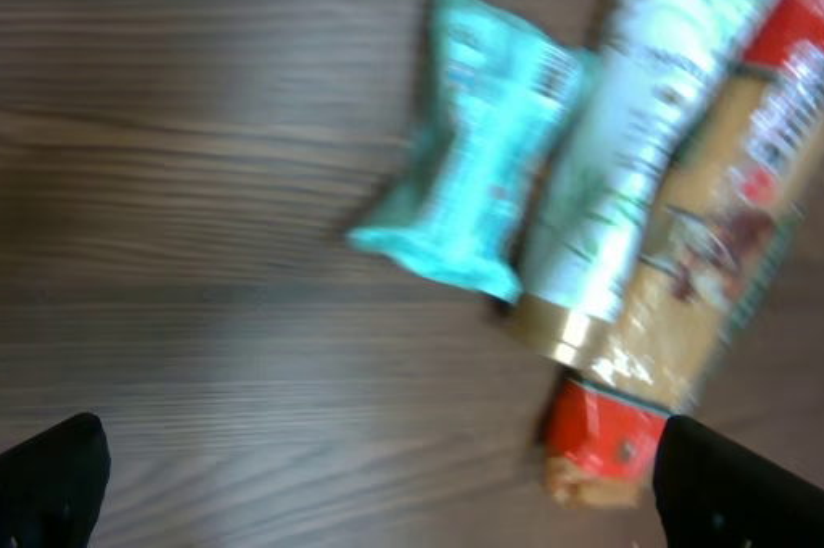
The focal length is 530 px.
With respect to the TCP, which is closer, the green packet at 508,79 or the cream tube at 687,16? The green packet.
